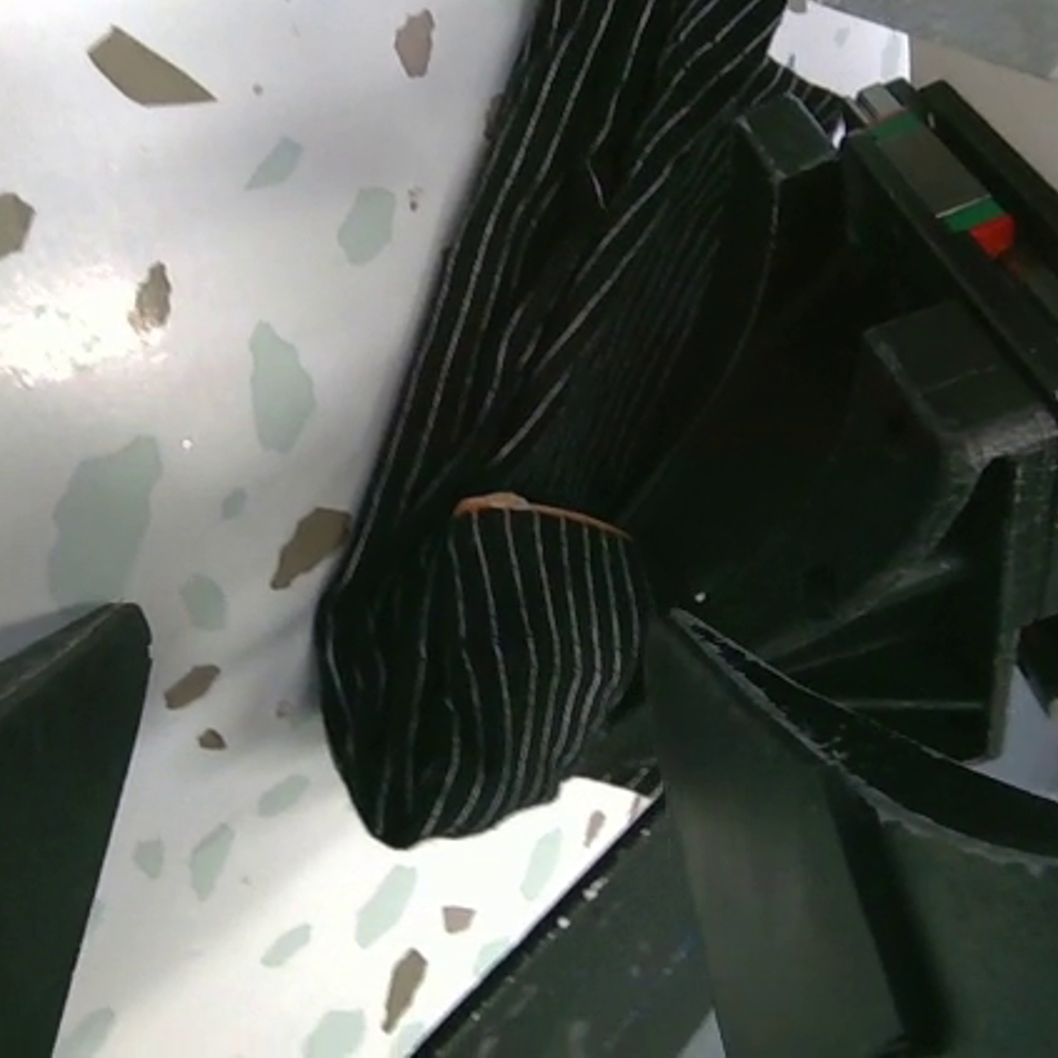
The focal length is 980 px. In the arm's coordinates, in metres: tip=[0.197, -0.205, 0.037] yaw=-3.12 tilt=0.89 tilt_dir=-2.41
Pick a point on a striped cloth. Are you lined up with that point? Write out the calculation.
Striped cloth: at (488, 596)
Going straight down, the gripper lands at: (274, 565)
Offset right in the picture: about 0.022 m
Offset up in the picture: about -0.002 m
Picture right, in the arm's axes = (cos(yaw), sin(yaw)) = (cos(-3.12), sin(-3.12)) = (-1.000, -0.022)
Picture up, in the arm's axes = (-sin(yaw), cos(yaw)) = (0.022, -1.000)
Move = offset right * picture right + offset up * picture up = 0.022 * (-1.000, -0.022) + (-0.002) * (0.022, -1.000) = (-0.022, 0.002) m
Target = tip + move = (0.197, -0.205) + (-0.022, 0.002) = (0.175, -0.203) m
Distance to move = sqrt((-0.022)^2 + 0.002^2) = 0.022 m
Lined up (within 0.02 m)? 0.022 >= 0.02, so no
